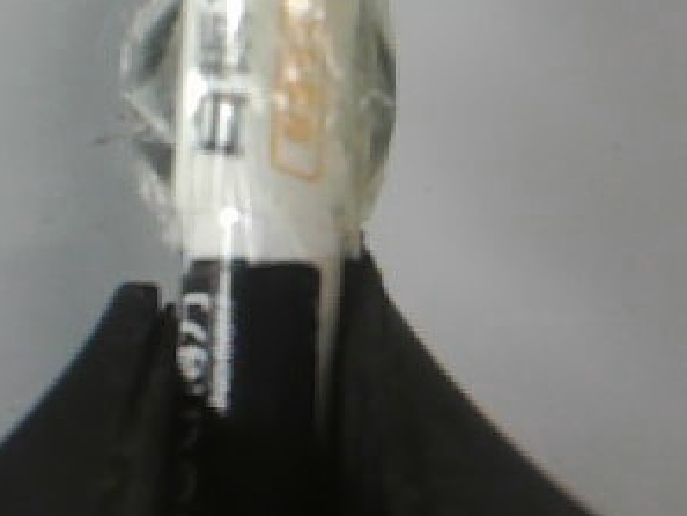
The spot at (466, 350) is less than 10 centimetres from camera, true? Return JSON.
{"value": false}
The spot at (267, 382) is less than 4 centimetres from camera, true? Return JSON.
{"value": false}
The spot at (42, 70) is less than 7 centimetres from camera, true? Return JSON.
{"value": false}
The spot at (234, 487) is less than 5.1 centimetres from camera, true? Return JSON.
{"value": false}
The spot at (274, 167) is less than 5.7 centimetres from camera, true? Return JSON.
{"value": false}
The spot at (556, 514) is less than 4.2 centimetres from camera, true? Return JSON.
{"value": false}
